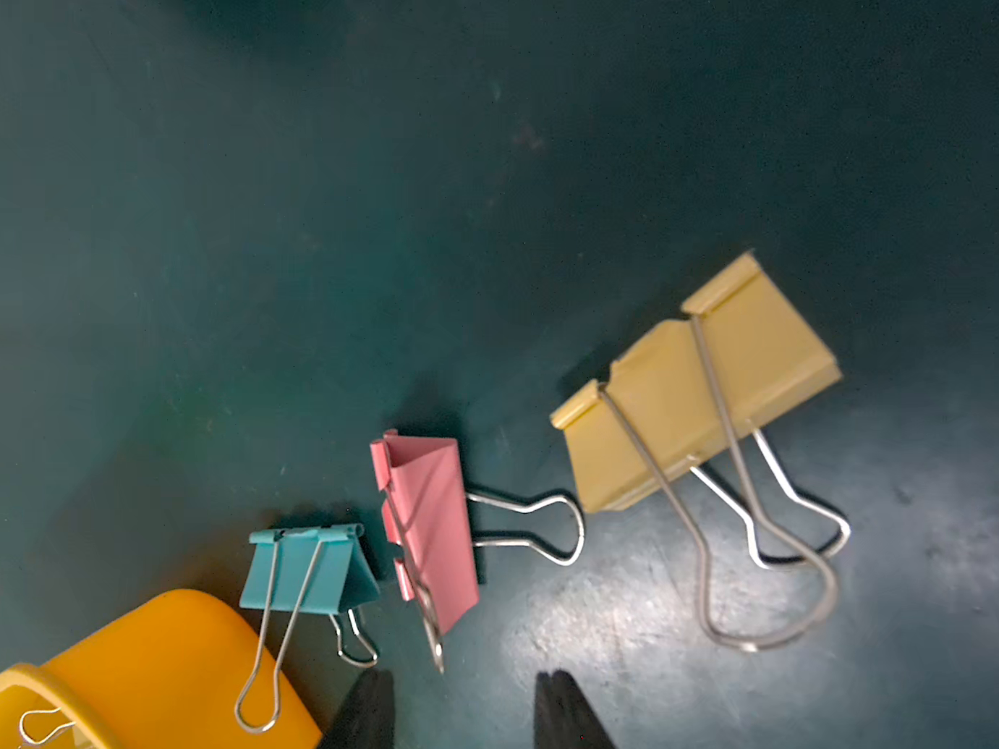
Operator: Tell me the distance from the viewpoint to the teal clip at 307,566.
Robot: 0.167 metres
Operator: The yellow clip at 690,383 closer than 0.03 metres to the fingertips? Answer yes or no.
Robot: no
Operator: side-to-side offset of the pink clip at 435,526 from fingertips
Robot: 0.006 metres to the left
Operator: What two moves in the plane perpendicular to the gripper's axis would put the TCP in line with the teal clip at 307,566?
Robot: 0.051 metres to the left; 0.028 metres down
